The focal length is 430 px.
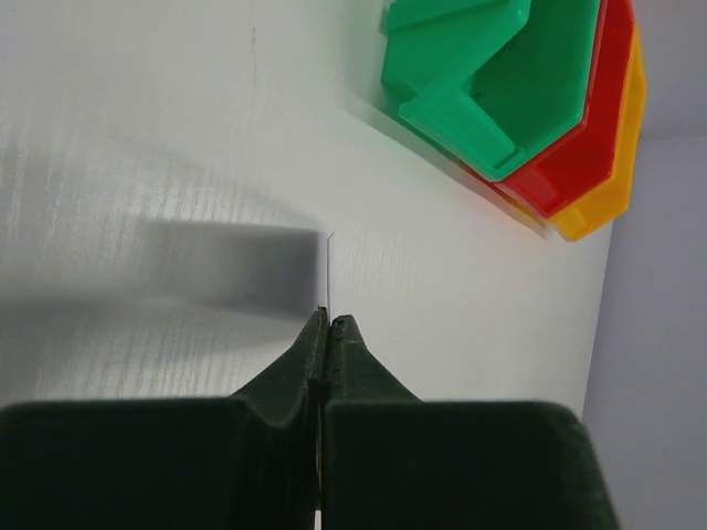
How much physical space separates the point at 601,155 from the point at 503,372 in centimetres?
22.7

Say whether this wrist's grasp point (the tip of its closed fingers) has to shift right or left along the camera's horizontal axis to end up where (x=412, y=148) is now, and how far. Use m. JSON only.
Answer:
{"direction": "right", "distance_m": 0.042}

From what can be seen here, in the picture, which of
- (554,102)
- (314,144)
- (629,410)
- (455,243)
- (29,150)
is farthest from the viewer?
(629,410)

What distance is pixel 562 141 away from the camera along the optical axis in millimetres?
287

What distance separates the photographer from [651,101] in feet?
2.228

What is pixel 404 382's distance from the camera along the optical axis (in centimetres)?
29.6

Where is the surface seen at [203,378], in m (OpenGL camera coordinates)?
(-0.062, -0.044, -0.174)

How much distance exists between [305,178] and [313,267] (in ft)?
0.143

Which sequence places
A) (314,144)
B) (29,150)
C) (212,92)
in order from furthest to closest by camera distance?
(314,144), (212,92), (29,150)

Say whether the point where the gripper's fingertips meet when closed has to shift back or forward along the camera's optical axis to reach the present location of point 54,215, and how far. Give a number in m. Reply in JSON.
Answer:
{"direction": "back", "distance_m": 0.022}

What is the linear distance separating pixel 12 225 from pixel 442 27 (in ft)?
0.644

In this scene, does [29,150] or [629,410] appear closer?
[29,150]

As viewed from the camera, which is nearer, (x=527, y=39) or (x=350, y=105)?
(x=350, y=105)

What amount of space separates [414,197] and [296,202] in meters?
0.104

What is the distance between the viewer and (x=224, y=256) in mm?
175

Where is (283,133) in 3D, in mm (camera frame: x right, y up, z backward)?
(-32, 61, -191)

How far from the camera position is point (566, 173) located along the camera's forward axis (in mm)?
383

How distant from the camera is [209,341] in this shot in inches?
6.87

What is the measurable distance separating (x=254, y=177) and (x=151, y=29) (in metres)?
0.062

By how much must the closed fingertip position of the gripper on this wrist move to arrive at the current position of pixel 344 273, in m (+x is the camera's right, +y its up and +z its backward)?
(0.000, 0.017, -0.085)

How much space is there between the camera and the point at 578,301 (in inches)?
26.69

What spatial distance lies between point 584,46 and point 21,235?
0.314m

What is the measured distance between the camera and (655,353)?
2.576 ft

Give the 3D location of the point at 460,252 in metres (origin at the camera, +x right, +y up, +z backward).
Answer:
(0.081, 0.014, -0.339)

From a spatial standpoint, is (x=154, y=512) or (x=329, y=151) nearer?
(x=154, y=512)

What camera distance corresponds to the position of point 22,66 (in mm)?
118

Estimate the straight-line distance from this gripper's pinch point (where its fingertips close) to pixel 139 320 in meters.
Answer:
0.070
